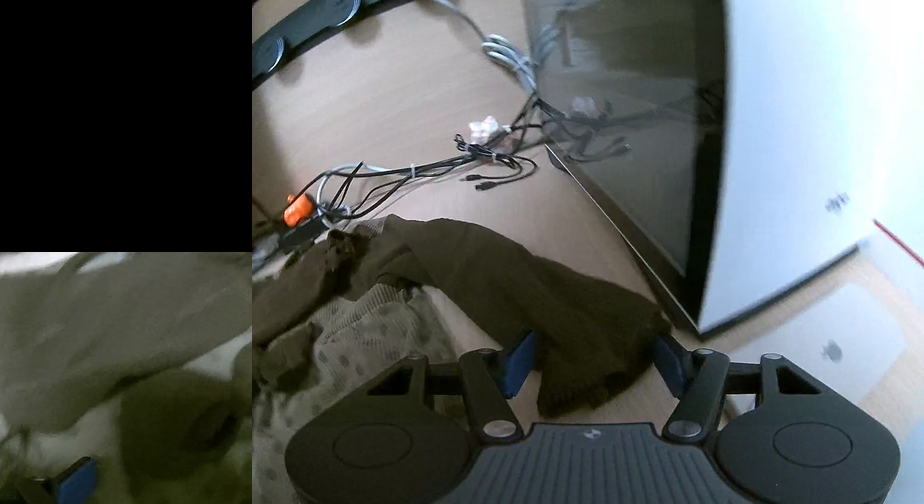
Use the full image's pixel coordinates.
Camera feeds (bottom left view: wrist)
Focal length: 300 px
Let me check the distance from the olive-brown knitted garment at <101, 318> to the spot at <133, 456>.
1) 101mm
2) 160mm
1) 101mm
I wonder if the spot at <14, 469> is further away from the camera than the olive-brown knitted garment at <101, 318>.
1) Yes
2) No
2) No
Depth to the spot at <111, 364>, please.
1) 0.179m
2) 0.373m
1) 0.179m
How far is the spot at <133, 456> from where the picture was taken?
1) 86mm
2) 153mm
2) 153mm
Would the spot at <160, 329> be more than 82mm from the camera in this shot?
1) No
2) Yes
2) Yes
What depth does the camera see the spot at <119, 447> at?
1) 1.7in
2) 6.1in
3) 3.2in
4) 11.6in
2) 6.1in
